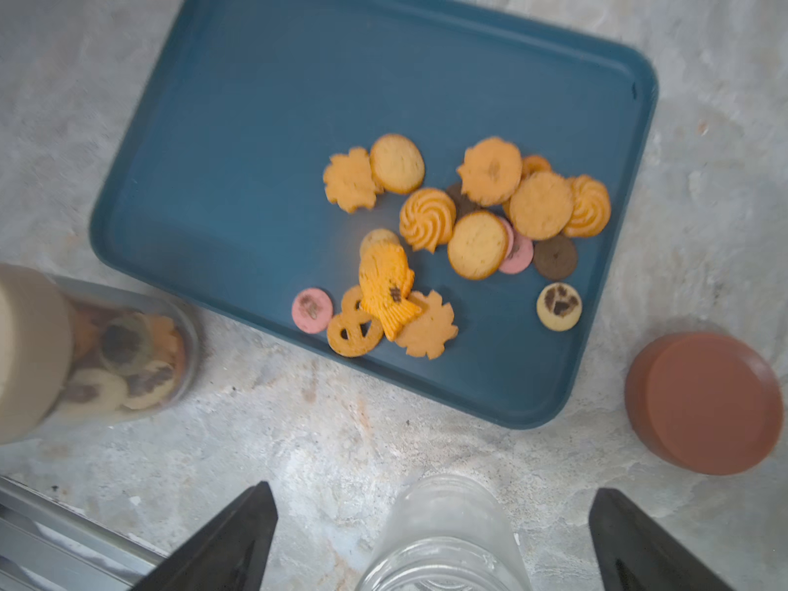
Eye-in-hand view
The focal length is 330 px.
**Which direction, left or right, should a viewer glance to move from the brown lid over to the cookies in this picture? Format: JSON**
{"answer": "left"}

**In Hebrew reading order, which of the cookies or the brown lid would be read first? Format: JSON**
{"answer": "the brown lid"}

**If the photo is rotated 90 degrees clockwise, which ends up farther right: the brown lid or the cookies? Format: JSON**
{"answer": "the cookies"}

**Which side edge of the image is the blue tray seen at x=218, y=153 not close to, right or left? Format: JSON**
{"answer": "right"}

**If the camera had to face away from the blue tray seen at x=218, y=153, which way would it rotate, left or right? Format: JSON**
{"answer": "right"}

